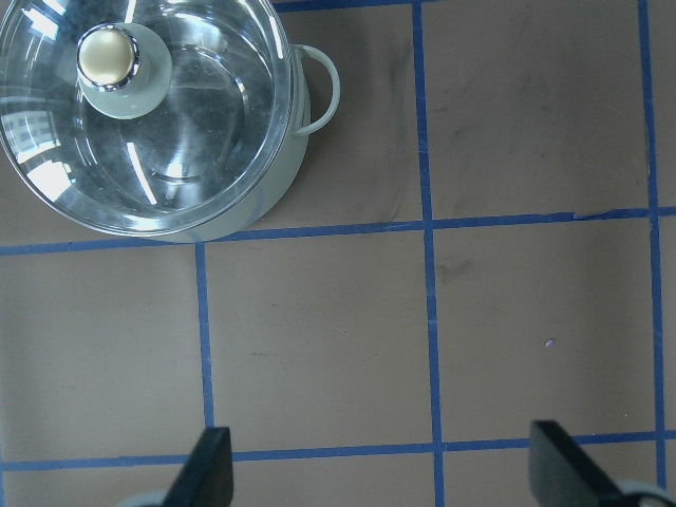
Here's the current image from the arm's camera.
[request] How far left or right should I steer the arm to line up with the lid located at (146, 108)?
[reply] 0.152 meters left
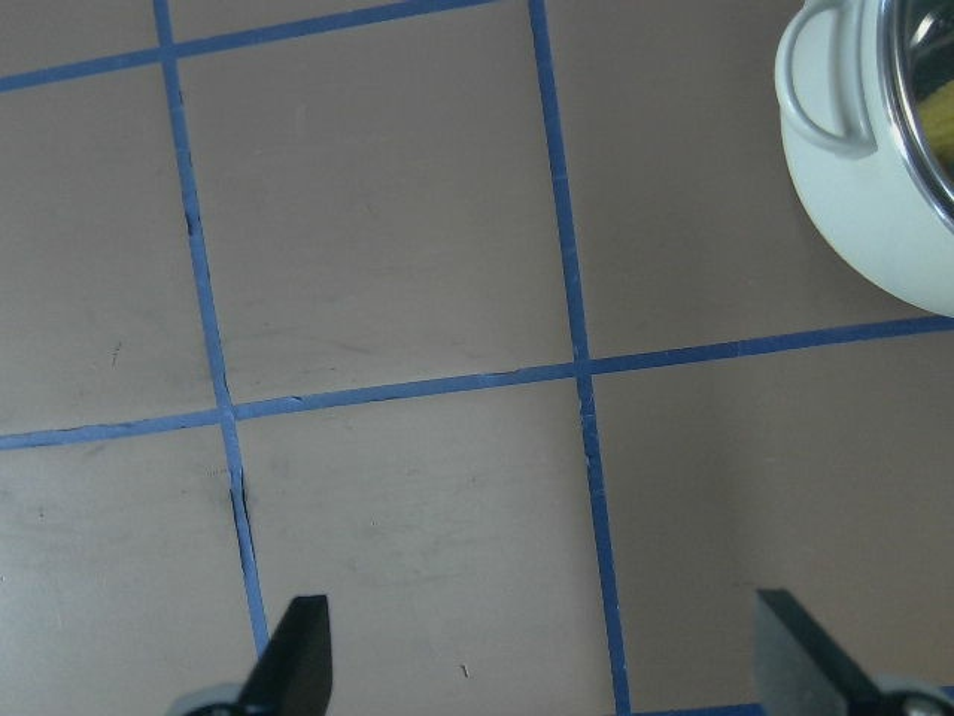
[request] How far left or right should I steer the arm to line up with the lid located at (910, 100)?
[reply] 0.163 meters right
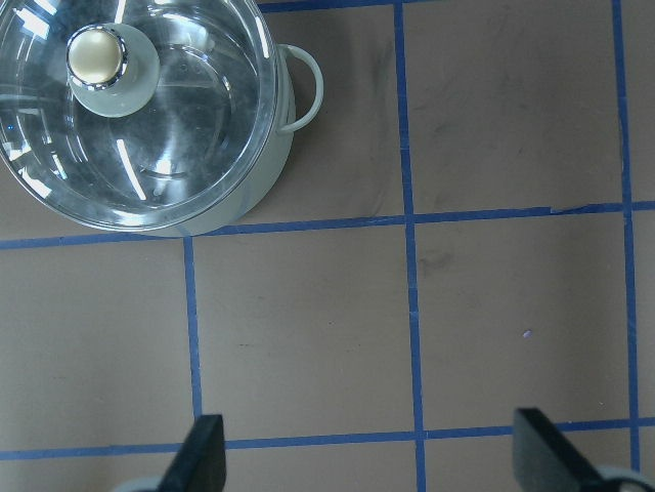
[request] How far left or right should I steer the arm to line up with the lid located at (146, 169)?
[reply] 0.188 meters left
